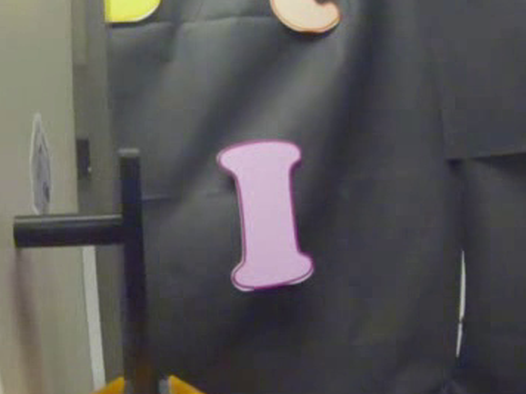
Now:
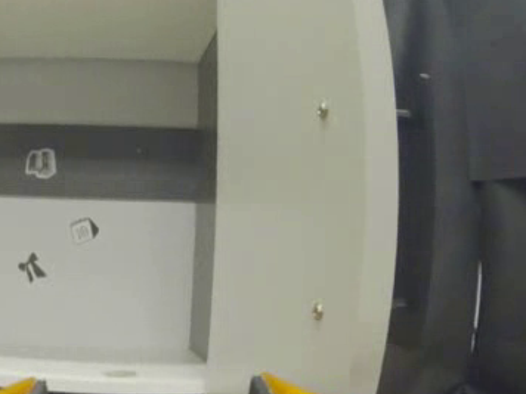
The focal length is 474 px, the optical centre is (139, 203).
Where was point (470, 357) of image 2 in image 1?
[458, 351]
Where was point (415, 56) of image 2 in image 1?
[376, 24]
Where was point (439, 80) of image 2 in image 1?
[404, 49]
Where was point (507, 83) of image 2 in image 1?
[481, 48]
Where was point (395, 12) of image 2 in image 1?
out of view
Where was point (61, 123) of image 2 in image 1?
out of view
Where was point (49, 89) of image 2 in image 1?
out of view
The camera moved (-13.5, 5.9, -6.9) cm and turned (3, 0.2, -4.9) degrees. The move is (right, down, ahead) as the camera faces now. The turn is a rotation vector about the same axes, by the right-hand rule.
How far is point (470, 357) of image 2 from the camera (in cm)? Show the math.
In image 1: (458, 351)
Lens distortion: too large to triangulate
Depth ≈ 94.5 cm
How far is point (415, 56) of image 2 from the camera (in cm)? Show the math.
In image 1: (376, 24)
Lens distortion: too large to triangulate
Depth ≈ 100.2 cm
